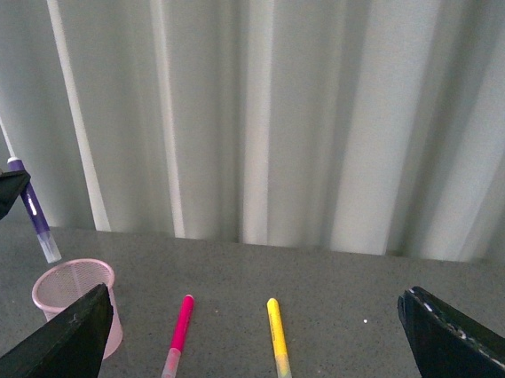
Input: Plotting raw top-origin pixel (x, y) centers on a standard y-up chart, which point sits nearer the chart's bottom, the pink pen seen at (169, 374) or the cup seen at (67, 281)?
Output: The cup
Input: Drawing a vertical divider line midway between the purple pen seen at (40, 224) and the pink pen seen at (169, 374), which side of it is the purple pen seen at (40, 224) on, left or right?
Output: Left
Input: After mirroring the image horizontally, which of the two has the smaller x coordinate, the pink pen seen at (169, 374) or the cup seen at (67, 281)?
Output: The pink pen
Input: The purple pen seen at (40, 224) sits toward which compass direction, east or west, if this photo was taken with the camera level and looking north?
Output: West
